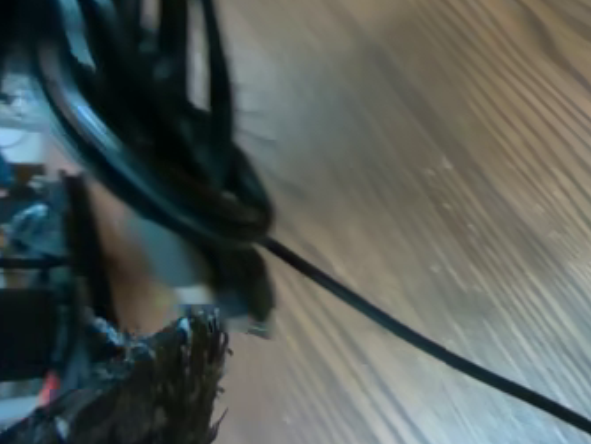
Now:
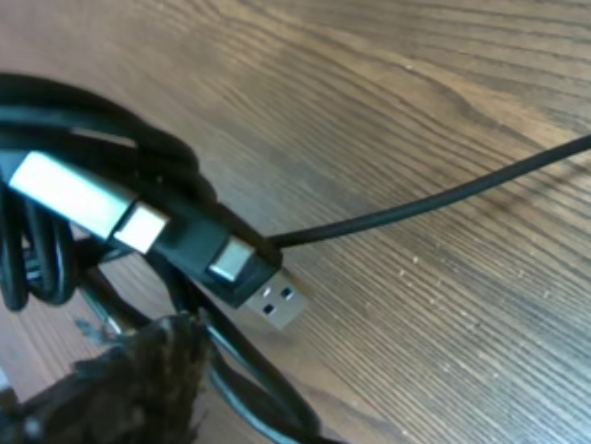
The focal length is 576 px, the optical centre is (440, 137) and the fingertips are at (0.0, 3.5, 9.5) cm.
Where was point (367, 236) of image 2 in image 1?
[410, 130]
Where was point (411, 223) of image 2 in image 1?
[456, 132]
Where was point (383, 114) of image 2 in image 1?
[466, 21]
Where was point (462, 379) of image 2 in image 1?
[446, 282]
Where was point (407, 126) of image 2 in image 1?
[486, 41]
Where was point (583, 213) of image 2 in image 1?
out of view
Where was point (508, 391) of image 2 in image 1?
[482, 306]
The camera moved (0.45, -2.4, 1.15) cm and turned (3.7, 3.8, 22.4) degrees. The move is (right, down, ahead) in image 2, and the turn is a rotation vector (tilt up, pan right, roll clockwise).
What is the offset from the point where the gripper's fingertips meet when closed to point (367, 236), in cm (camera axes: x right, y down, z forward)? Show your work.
Same point in image 1: (410, 130)
Lens distortion: small
Corrected for the turn = (410, 130) rotated by (-3.7, -3.8, -22.4) degrees = (379, 186)
Shift in y = 186 - 236 = -50 px
Pixels from centre = 186 - 137 = 49 px
Depth = (focal length × move down - pixels from centre × move ahead) / shift = (576 × (-2.4) - 49 × 1.15) / (-50) = (-1382.4 - 56.35) / (-50) = -1438.75 / (-50) = 28.8 cm
Right of the camera = (x - centre x) × depth / focal length = (367 - 440) × 28.8 / 576 = -3.7 cm
Down from the camera = (y - centre y) × depth / focal length = (236 - 137) × 28.8 / 576 = 5.0 cm
From the fingertips = (right, down, depth) - fingertips = (-3.7, 5.0, 28.8) - (0.0, 3.5, 9.5) = (-3.7, 1.5, 19.3) cm
Between the fingers? no
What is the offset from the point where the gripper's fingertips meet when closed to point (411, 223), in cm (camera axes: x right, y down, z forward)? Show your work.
Same point in image 1: (456, 132)
Lens distortion: small
Corrected for the turn = (456, 132) rotated by (-3.7, -3.8, -22.4) degrees = (423, 170)
Shift in y = 170 - 223 = -53 px
Pixels from centre = 170 - 137 = 33 px
Depth = (focal length × move down - pixels from centre × move ahead) / shift = (576 × (-2.4) - 33 × 1.15) / (-53) = (-1382.4 - 37.95) / (-53) = -1420.35 / (-53) = 26.8 cm
Right of the camera = (x - centre x) × depth / focal length = (411 - 440) × 26.8 / 576 = -1.3 cm
Down from the camera = (y - centre y) × depth / focal length = (223 - 137) × 26.8 / 576 = 4.0 cm
From the fingertips = (right, down, depth) - fingertips = (-1.3, 4.0, 26.8) - (0.0, 3.5, 9.5) = (-1.3, 0.5, 17.3) cm
Between the fingers? no
